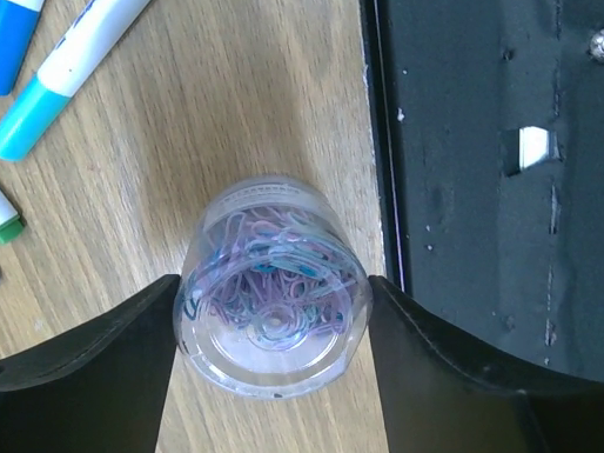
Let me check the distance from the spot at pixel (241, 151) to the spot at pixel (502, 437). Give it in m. 0.133 m
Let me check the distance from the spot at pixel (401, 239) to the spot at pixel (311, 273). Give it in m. 0.077 m
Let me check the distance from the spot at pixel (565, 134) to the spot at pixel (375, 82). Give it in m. 0.079 m
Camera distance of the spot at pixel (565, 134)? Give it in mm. 179 mm
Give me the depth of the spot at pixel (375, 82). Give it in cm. 16.6 cm
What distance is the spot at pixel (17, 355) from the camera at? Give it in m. 0.083 m
